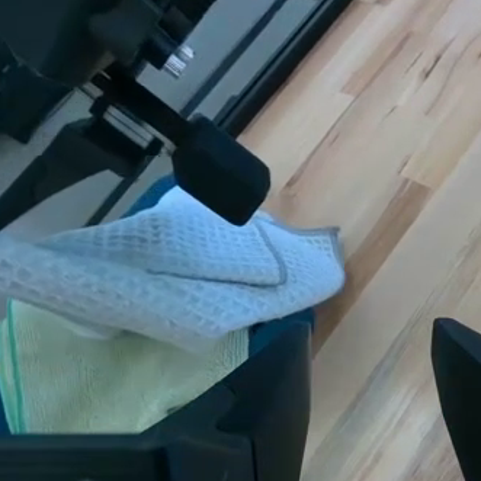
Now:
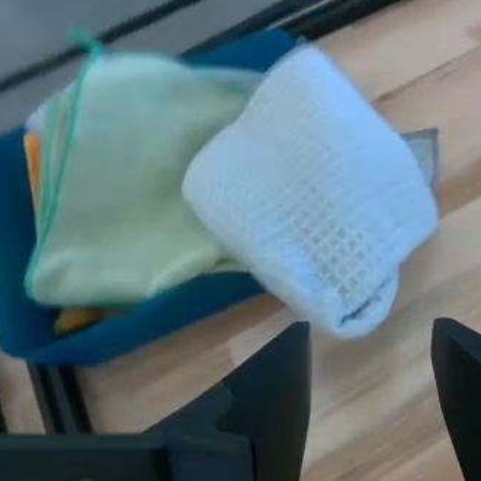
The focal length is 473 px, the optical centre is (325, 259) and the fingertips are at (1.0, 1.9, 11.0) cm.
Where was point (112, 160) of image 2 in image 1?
[61, 356]
